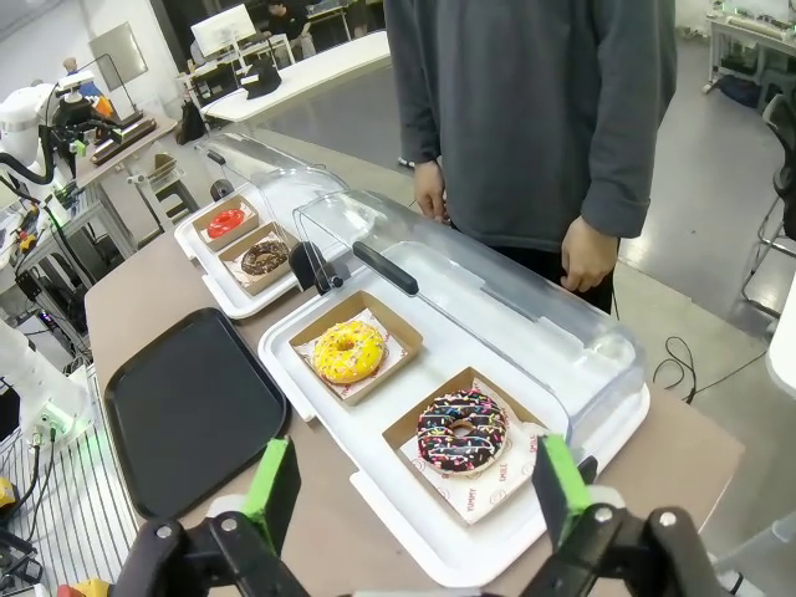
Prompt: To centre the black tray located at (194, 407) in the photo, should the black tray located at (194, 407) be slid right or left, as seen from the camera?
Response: right

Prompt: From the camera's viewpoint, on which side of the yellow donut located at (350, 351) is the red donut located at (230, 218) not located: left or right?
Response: right

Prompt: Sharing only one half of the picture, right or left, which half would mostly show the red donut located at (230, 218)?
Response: left

